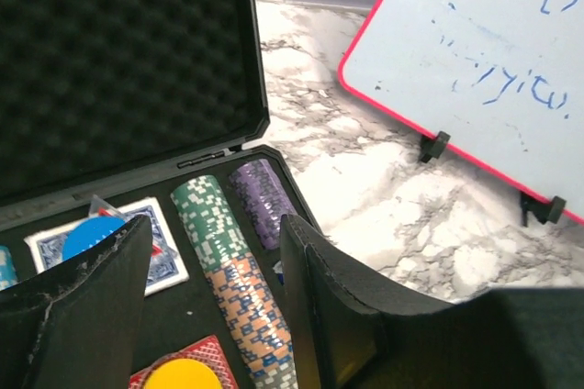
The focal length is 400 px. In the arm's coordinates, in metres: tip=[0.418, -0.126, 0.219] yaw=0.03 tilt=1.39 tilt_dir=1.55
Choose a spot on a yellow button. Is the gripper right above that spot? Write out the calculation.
Yellow button: at (188, 368)
Going straight down, the gripper lands at: (161, 302)
Gap right in the image ≈ 0.017 m
Gap up in the image ≈ -0.043 m
Image right, in the arm's axes = (cos(yaw), sin(yaw)) = (cos(0.03), sin(0.03)) = (1.000, 0.030)
Image up, in the arm's axes = (-sin(yaw), cos(yaw)) = (-0.030, 1.000)
Move = gap right × image right + gap up × image up = 0.017 × (1.000, 0.030) + (-0.043) × (-0.030, 1.000) = (0.018, -0.042) m
Target = tip + move = (0.418, -0.126) + (0.018, -0.042) = (0.436, -0.168) m
Distance to move = √(0.018² + (-0.042)²) = 0.046 m
Lined up (within 0.02 m)? 0.046 ≥ 0.02, so no
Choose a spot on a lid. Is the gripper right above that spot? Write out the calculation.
Lid: at (53, 68)
Going straight down, the gripper lands at: (161, 302)
Gap right in the image ≈ -0.097 m
Gap up in the image ≈ 0.146 m
Image right, in the arm's axes = (cos(yaw), sin(yaw)) = (cos(0.03), sin(0.03)) = (1.000, 0.030)
Image up, in the arm's axes = (-sin(yaw), cos(yaw)) = (-0.030, 1.000)
Move = gap right × image right + gap up × image up = -0.097 × (1.000, 0.030) + 0.146 × (-0.030, 1.000) = (-0.101, 0.143) m
Target = tip + move = (0.418, -0.126) + (-0.101, 0.143) = (0.317, 0.017) m
Distance to move = √((-0.101)² + 0.143²) = 0.175 m
Lined up (within 0.02 m)? 0.175 ≥ 0.02, so no
